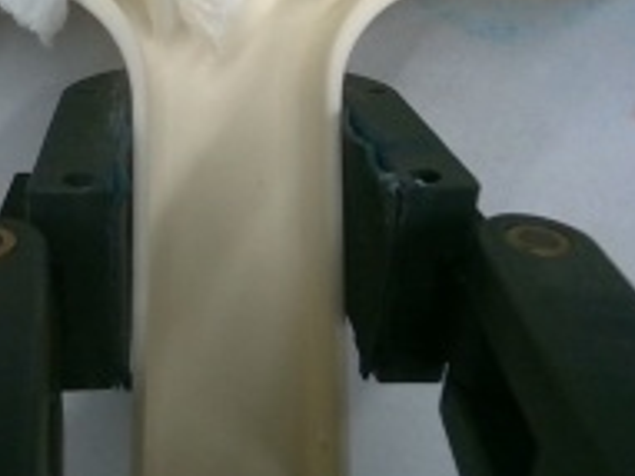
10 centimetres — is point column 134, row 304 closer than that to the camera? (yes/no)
yes
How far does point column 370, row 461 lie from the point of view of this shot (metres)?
0.123 metres.
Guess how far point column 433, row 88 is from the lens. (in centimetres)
It's 11.5 centimetres away.
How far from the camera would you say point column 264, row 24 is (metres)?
Close to 0.089 metres.
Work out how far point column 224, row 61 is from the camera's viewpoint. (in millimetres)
Around 88 millimetres.
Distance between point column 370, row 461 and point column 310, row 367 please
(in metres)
~0.038 metres
